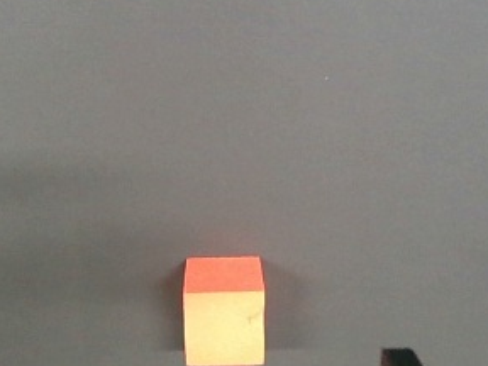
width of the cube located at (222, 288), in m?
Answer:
0.060 metres.
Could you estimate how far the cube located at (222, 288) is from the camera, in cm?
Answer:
49.6 centimetres.
